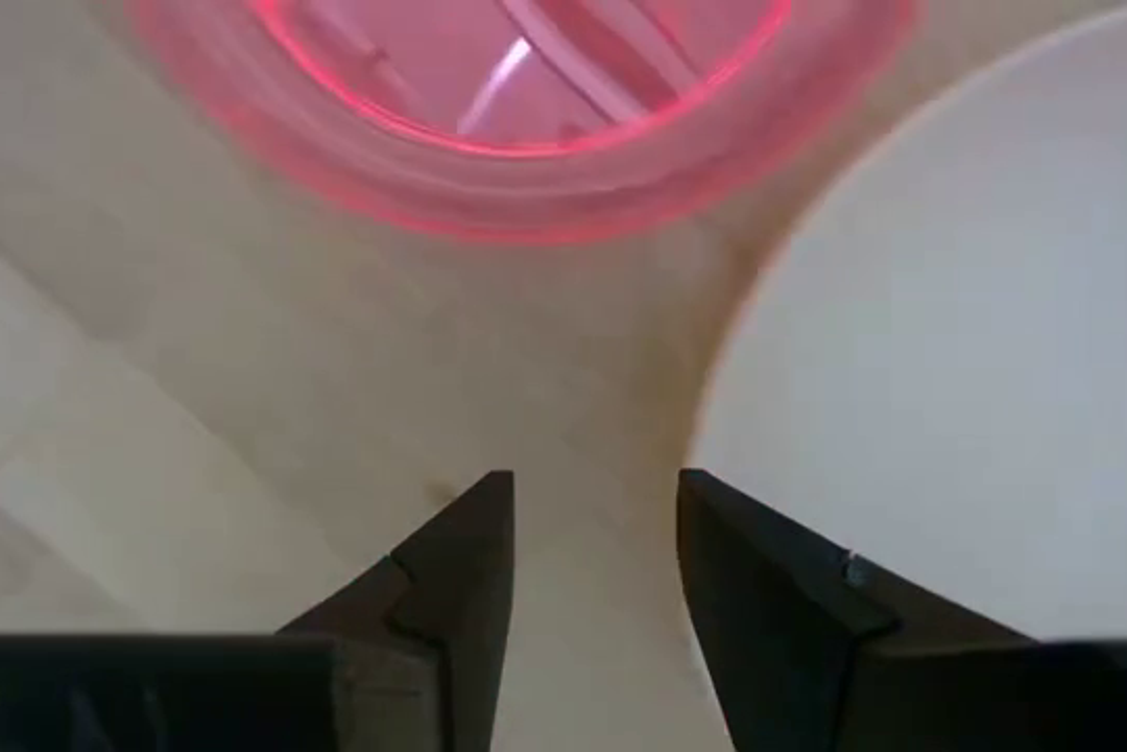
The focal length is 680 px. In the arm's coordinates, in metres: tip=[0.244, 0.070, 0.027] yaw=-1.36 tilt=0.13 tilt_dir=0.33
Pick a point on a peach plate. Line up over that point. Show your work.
Peach plate: at (986, 314)
Where the gripper would land: (578, 431)
Offset right in the picture: about 0.080 m
Offset up in the picture: about 0.025 m
Picture right, in the arm's axes = (cos(yaw), sin(yaw)) = (cos(-1.36), sin(-1.36)) = (0.209, -0.978)
Picture up, in the arm's axes = (-sin(yaw), cos(yaw)) = (0.978, 0.209)
Move = offset right * picture right + offset up * picture up = 0.080 * (0.209, -0.978) + 0.025 * (0.978, 0.209) = (0.041, -0.073) m
New position = tip + move = (0.244, 0.070) + (0.041, -0.073) = (0.285, -0.003) m
Length of the move = sqrt(0.041^2 + (-0.073)^2) = 0.084 m
Lined up before moving (within 0.02 m)? 0.084 >= 0.02, so no
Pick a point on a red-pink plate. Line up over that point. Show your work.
Red-pink plate: at (524, 105)
Where the gripper would land: (578, 431)
Offset right in the picture: about -0.012 m
Offset up in the picture: about 0.065 m
Picture right, in the arm's axes = (cos(yaw), sin(yaw)) = (cos(-1.36), sin(-1.36)) = (0.209, -0.978)
Picture up, in the arm's axes = (-sin(yaw), cos(yaw)) = (0.978, 0.209)
Move = offset right * picture right + offset up * picture up = -0.012 * (0.209, -0.978) + 0.065 * (0.978, 0.209) = (0.061, 0.025) m
New position = tip + move = (0.244, 0.070) + (0.061, 0.025) = (0.305, 0.095) m
Length of the move = sqrt(0.061^2 + 0.025^2) = 0.066 m
Lined up before moving (within 0.02 m)? 0.066 >= 0.02, so no
